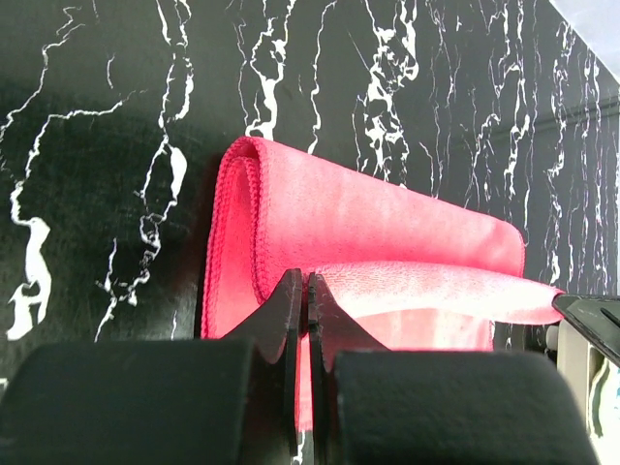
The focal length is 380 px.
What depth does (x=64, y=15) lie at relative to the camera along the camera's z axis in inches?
6.83

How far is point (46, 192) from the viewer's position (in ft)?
0.552

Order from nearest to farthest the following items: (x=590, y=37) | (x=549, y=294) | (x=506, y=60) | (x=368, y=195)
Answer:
(x=368, y=195), (x=549, y=294), (x=506, y=60), (x=590, y=37)

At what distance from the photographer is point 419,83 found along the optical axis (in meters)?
0.330

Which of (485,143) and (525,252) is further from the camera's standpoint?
(525,252)

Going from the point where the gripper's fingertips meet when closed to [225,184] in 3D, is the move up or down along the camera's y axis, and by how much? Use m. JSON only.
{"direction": "up", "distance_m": 0.048}

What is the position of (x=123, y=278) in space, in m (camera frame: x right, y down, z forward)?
(-0.093, 0.021, 0.186)

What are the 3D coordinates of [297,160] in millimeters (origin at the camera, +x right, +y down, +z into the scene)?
(-7, -40, 198)

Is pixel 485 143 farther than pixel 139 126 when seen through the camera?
Yes

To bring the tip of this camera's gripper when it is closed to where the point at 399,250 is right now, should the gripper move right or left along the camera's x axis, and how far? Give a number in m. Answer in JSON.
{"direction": "right", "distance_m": 0.059}

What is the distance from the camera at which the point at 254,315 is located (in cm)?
9.7

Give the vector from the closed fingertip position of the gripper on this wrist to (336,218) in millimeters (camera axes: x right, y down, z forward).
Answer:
(16, -29, 62)

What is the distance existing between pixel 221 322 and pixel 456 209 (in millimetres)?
191

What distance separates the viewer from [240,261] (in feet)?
0.697

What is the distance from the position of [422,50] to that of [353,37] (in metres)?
0.085

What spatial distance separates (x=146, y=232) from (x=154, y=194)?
21 millimetres

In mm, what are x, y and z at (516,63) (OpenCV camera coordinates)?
(242, -204, 440)

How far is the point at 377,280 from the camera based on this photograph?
0.190m

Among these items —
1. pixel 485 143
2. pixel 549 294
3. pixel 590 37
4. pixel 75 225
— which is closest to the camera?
pixel 75 225

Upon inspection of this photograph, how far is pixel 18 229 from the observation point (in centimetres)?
16.2

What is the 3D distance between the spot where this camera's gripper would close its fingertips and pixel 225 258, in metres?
0.075

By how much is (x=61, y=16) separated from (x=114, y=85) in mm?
35

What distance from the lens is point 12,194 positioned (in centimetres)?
16.1

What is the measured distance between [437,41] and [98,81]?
296 mm

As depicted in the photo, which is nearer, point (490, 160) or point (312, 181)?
point (312, 181)

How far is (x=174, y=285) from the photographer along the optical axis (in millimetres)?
201

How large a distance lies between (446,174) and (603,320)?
0.179 m
